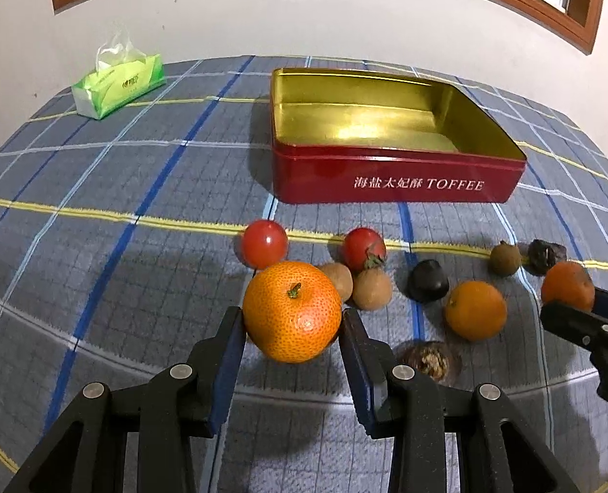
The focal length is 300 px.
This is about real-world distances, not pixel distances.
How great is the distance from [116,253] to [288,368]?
0.147m

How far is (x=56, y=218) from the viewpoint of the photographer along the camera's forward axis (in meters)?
0.207

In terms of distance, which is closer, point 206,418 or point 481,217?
point 206,418

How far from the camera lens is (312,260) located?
19.3cm

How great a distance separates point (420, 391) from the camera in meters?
0.068

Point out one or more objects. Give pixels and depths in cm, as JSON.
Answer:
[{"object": "plaid tablecloth", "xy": [46, 258], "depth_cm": 17.9}, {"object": "stem-up orange", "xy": [292, 312], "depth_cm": 10.3}]

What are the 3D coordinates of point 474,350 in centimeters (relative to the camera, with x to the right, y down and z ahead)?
(10.6, 6.5, 15.6)

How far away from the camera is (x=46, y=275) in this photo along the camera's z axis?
0.169 meters

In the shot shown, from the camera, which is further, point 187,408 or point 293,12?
point 293,12

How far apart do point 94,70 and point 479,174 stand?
495 millimetres

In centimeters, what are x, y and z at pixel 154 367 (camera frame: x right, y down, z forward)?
(-8.3, 6.9, 14.3)

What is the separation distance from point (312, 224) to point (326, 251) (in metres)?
0.025

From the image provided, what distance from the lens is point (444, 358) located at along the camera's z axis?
136 mm

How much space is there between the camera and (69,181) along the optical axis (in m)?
0.239

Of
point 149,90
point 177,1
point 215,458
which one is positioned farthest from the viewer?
point 177,1

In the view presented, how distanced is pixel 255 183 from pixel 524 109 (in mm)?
589

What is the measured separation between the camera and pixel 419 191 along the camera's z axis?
0.733ft

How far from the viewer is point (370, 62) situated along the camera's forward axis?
0.479 m
